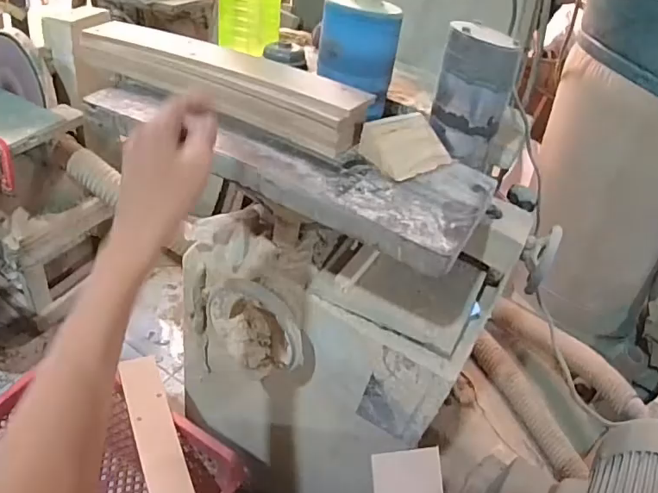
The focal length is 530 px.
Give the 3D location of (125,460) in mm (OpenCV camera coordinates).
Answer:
(-423, 457, 1008)

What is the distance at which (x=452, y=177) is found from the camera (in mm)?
580

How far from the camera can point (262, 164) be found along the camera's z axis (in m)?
0.54

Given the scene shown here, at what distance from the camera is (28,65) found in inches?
37.83

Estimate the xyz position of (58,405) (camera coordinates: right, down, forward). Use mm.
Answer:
(-169, 100, 294)

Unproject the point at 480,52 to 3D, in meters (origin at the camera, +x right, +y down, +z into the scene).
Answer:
(0.179, -0.219, 0.558)

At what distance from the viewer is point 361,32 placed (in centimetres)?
60.8

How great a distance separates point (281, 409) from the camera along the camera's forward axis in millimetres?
807

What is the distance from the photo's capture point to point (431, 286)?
2.254 feet

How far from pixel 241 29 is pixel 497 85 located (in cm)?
38.4

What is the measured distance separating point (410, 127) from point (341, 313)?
0.790ft

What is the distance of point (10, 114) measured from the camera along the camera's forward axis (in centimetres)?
95.7

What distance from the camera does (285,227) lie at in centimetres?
70.4

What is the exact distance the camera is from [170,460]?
2.356 ft
